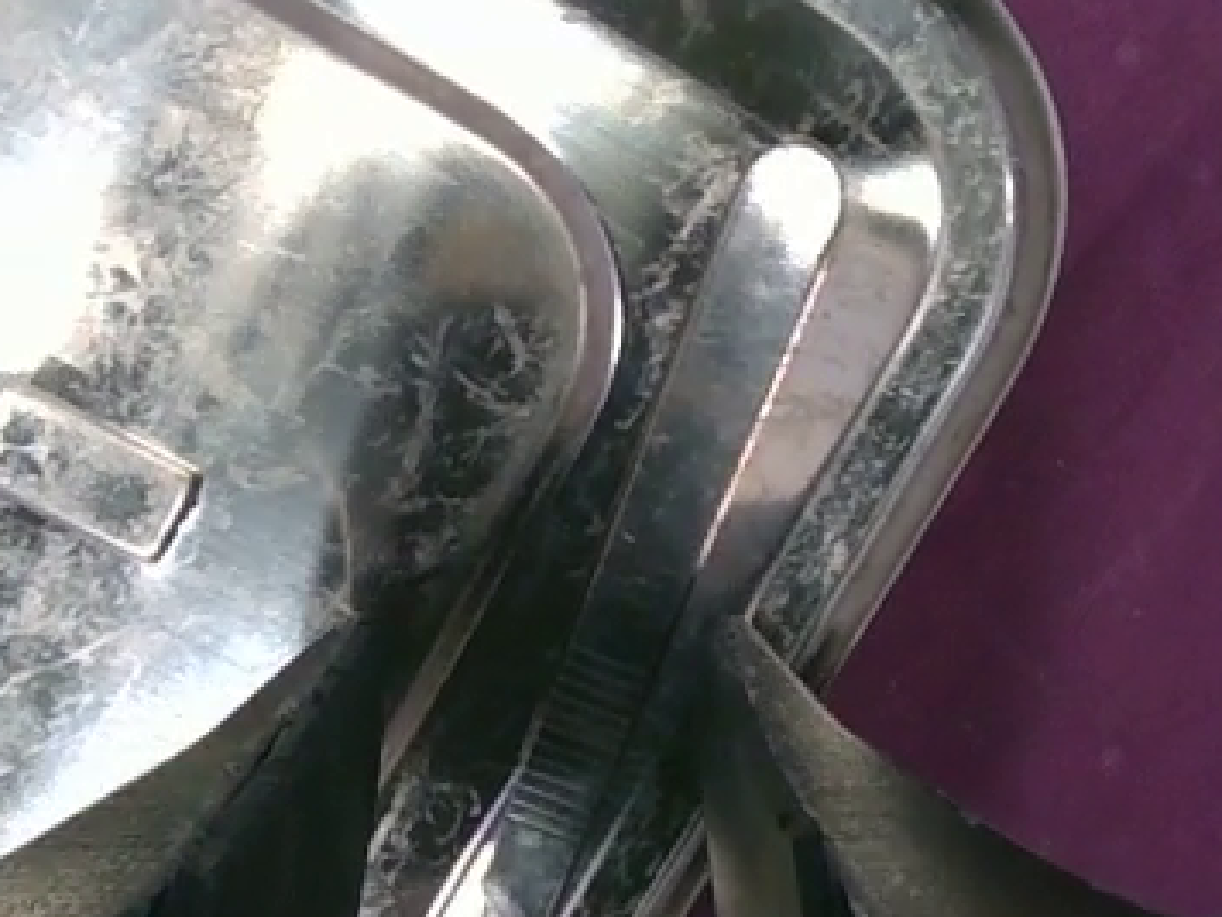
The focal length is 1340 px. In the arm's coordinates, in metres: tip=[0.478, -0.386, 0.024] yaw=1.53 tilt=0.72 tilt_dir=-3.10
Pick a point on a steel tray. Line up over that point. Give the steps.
Steel tray: pixel (193, 145)
Where the gripper would land: (542, 637)
Offset right in the image ≈ -0.034 m
Offset up in the image ≈ 0.053 m
Image right, in the arm's axes = (cos(yaw), sin(yaw)) = (cos(1.53), sin(1.53)) = (0.041, 0.999)
Image up, in the arm's axes = (-sin(yaw), cos(yaw)) = (-0.999, 0.041)
Move = offset right * image right + offset up * image up = -0.034 * (0.041, 0.999) + 0.053 * (-0.999, 0.041) = (-0.054, -0.032) m
Target = tip + move = (0.478, -0.386) + (-0.054, -0.032) = (0.424, -0.418) m
Distance to move = sqrt((-0.054)^2 + (-0.032)^2) = 0.063 m
Lined up to begin with (within 0.02 m)? 0.063 >= 0.02, so no
